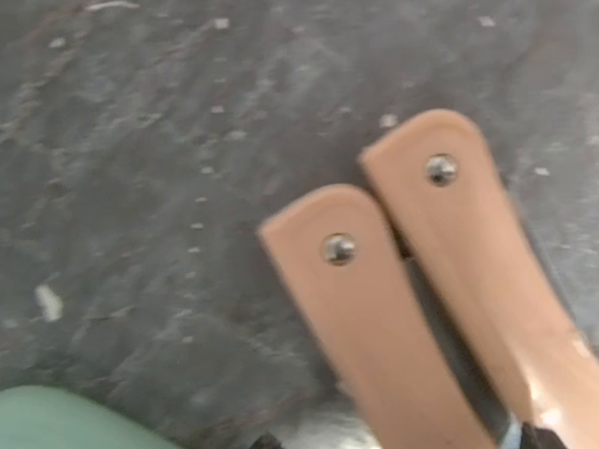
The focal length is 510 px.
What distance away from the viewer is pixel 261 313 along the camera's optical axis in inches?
4.26

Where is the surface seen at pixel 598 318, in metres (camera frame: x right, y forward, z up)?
(0.063, 0.099, -0.019)

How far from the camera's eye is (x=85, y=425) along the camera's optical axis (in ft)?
0.37

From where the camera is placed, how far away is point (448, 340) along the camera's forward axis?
10.0 cm

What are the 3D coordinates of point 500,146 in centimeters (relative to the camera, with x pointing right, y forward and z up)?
(4.0, 9.5, 1.5)

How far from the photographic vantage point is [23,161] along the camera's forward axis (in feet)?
0.35

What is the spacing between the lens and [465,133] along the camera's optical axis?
9.2 cm

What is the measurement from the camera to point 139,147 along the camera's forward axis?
0.344 feet

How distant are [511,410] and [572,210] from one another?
40 millimetres

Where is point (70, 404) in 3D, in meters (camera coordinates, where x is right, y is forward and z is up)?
(-0.042, 0.113, -0.032)

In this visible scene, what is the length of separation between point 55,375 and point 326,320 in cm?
5.6

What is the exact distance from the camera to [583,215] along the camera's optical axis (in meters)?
0.10

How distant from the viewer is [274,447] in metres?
0.09

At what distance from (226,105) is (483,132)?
0.05 m

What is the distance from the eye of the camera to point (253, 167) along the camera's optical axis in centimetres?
10.3

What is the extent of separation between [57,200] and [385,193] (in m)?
0.06

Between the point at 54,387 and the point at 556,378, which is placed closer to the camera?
the point at 556,378

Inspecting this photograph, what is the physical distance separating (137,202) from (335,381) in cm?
5.2

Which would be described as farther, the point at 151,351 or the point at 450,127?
the point at 151,351

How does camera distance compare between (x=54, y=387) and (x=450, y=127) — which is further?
(x=54, y=387)
